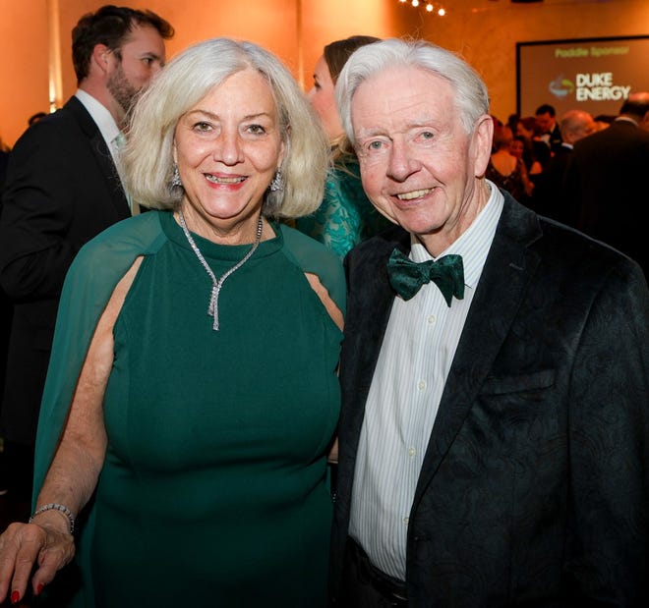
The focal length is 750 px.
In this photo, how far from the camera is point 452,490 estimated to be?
1.45 metres

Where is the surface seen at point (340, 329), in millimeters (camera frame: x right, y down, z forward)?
(42, 67, 1970)

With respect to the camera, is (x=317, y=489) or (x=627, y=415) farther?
(x=317, y=489)

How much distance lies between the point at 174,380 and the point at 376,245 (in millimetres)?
644

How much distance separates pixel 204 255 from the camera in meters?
1.83

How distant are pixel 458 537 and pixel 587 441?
1.01 feet

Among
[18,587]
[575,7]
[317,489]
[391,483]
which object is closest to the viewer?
[18,587]

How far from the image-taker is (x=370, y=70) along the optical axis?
66.0 inches

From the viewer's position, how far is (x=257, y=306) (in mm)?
1825

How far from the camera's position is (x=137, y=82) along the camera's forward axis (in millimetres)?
3305

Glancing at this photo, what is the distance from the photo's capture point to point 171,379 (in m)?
1.70

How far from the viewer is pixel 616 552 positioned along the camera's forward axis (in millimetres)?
1385

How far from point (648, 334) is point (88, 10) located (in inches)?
201

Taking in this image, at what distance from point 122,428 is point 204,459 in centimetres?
19

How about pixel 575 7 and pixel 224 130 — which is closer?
pixel 224 130

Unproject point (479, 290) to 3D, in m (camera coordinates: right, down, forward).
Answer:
(0.31, -0.03, 1.51)

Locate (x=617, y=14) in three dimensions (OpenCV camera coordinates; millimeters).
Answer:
(4994, -4952, 12859)

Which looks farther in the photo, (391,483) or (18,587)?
(391,483)

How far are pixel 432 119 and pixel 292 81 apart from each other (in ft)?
1.52

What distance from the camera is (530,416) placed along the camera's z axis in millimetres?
1403

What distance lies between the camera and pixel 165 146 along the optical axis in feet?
6.06

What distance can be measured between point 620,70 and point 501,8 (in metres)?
2.33

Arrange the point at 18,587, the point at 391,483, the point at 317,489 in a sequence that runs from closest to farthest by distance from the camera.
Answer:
the point at 18,587, the point at 391,483, the point at 317,489
